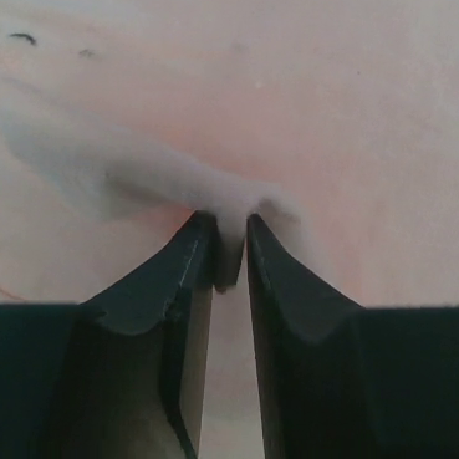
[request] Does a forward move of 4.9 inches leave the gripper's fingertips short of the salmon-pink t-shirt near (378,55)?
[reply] no
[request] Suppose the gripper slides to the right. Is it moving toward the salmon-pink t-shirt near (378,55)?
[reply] yes
